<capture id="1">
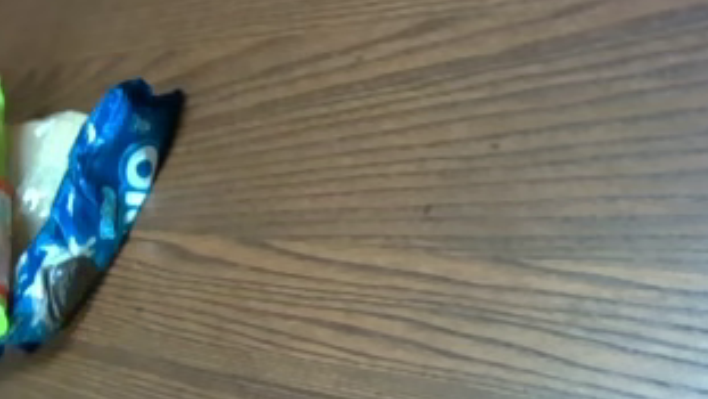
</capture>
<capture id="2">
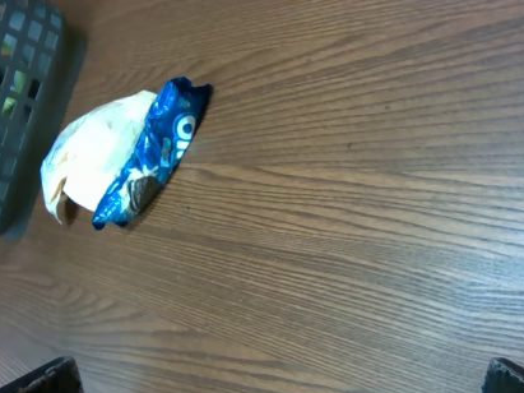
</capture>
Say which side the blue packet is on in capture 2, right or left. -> left
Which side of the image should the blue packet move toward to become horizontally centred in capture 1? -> right
